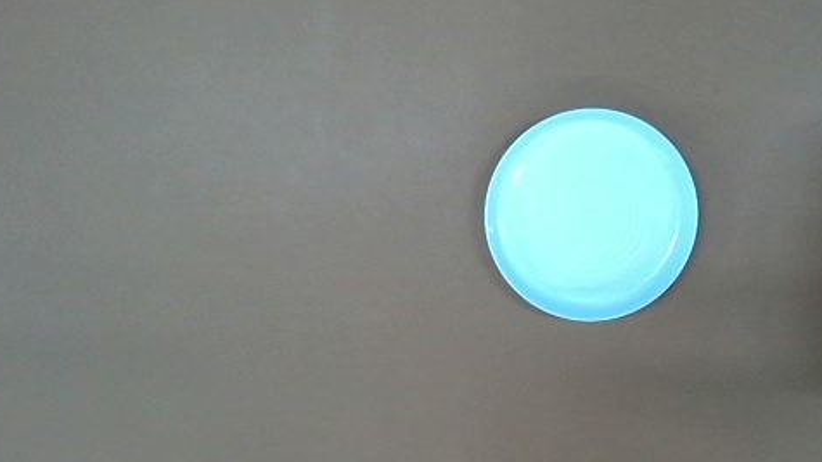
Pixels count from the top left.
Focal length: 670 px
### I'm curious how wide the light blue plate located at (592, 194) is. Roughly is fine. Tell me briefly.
19 cm or so.

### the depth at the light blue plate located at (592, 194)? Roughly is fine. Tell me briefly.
60 cm, roughly.

